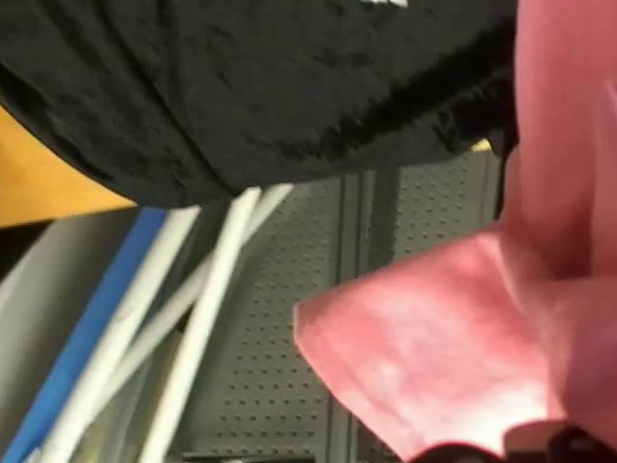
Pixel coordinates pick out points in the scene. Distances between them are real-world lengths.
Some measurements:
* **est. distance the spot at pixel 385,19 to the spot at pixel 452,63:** 0.044 m
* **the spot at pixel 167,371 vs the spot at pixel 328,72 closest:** The spot at pixel 328,72
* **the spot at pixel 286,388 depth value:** 1.203 m
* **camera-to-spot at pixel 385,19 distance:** 0.464 m
